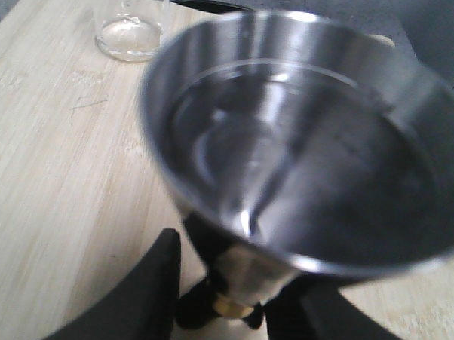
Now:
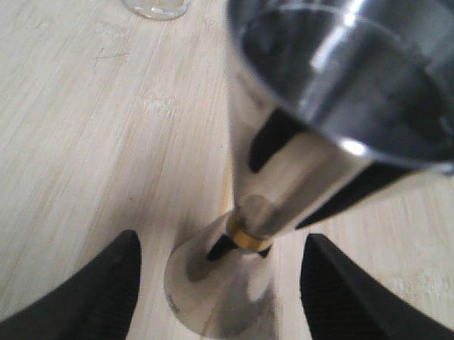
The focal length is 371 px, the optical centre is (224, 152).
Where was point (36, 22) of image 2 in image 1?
[10, 78]
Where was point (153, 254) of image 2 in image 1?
hidden
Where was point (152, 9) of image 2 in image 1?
[129, 52]
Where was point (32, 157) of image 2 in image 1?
[7, 222]
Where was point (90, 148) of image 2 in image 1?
[69, 205]
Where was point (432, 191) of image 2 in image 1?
hidden
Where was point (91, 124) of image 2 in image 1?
[70, 179]
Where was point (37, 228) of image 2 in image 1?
[13, 301]
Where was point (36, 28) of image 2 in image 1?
[10, 84]
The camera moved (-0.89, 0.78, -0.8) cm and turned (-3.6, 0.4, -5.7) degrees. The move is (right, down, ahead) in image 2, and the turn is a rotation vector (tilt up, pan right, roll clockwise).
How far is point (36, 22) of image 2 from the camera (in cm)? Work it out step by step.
In image 1: (10, 78)
Lens distortion: small
Corrected for the turn = (10, 78) rotated by (3.6, -0.4, 5.7) degrees = (13, 31)
Disparity in x = 13 - 36 = -23 px
Pixels from centre = 13 - 224 = -211 px
Depth = (focal length × move right - pixels from centre × move ahead) / disparity = (371 × (-0.89) - (-211) × (-0.8)) / (-23) = (-330.19 - 168.8) / (-23) = -498.99 / (-23) = 21.7 cm
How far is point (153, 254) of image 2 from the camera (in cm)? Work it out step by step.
In image 1: hidden, so can't triangulate
Depth by eye ≈ 15.1 cm
